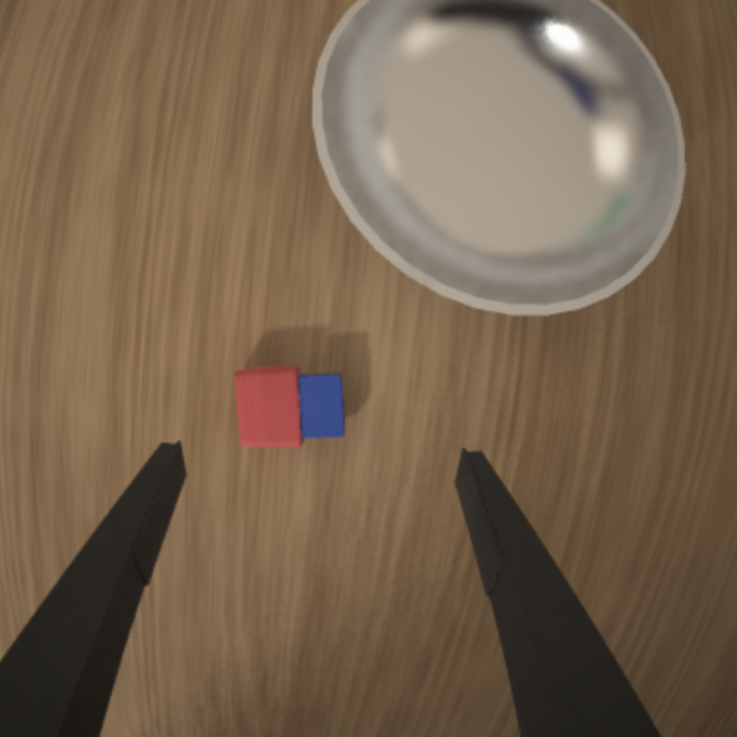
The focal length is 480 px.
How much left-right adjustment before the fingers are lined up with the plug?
0.5 inches left.
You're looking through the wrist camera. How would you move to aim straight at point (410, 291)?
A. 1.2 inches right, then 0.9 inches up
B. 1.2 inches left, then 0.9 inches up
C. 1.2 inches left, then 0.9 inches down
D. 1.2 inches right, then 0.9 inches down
A.
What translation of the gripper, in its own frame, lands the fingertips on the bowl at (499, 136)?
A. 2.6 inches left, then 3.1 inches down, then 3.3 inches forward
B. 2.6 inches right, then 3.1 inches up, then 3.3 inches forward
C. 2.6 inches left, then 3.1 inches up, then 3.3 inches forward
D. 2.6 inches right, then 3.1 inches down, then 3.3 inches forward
B.
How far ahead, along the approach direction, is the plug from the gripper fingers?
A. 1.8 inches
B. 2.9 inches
A.
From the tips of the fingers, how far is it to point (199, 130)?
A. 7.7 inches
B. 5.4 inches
B.
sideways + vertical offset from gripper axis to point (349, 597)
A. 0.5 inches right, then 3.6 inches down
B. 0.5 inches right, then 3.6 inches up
A.
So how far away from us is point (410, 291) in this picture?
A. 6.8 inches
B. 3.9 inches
A.
